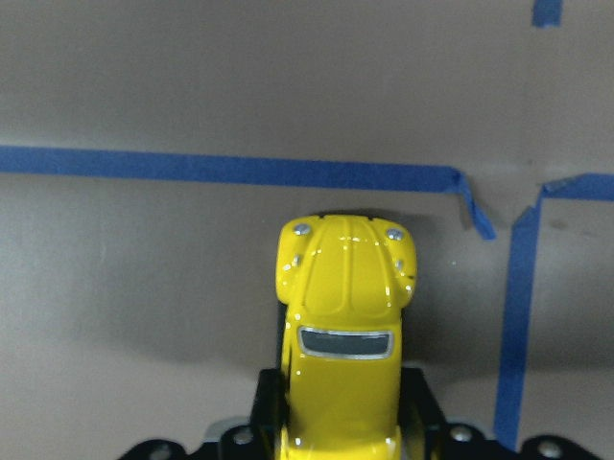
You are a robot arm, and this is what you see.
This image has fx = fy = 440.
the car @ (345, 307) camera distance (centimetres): 14
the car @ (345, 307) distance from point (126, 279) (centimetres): 9
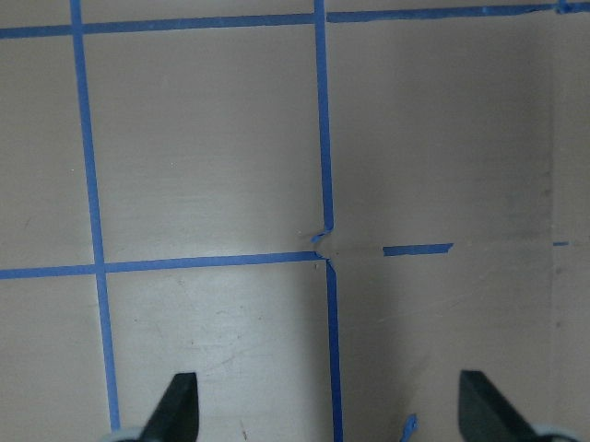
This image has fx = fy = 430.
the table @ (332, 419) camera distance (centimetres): 47
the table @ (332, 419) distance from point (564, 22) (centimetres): 49
